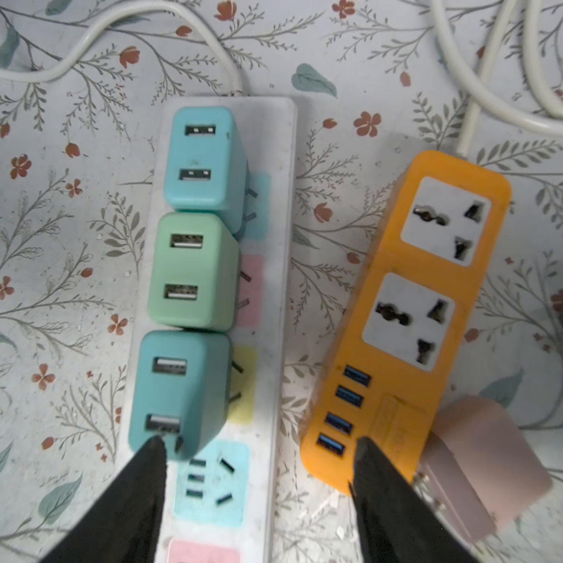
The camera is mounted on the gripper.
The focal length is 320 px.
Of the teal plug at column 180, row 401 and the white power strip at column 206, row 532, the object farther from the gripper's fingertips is the white power strip.
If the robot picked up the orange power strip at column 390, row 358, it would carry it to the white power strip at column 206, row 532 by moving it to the left in the frame.
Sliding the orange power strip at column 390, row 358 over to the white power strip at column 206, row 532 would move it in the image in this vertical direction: down.
